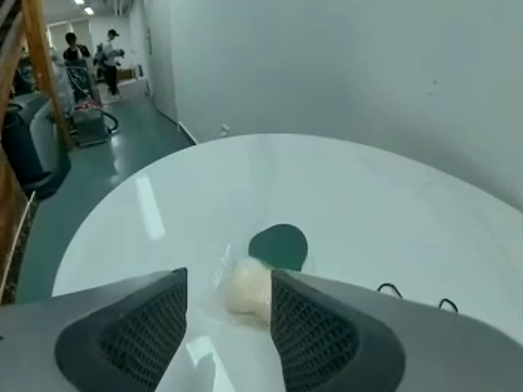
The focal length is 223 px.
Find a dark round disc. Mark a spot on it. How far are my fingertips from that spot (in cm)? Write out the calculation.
Where the fingertips would meet: pixel (217, 271), depth: about 10.7 cm
Dark round disc: pixel (276, 247), depth: about 21.7 cm
Forward = object depth - fingertip depth = 21.7 - 10.7 = 11.0 cm
Right of the fingertips: about 5.3 cm
Down from the fingertips: about 2.9 cm
Straight-line distance = sqrt(forward^2 + right^2 + down^2) = sqrt(11.0^2 + 5.3^2 + 2.9^2) = 12.5 cm
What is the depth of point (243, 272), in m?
0.174
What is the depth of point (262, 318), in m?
0.165
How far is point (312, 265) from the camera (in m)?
0.209
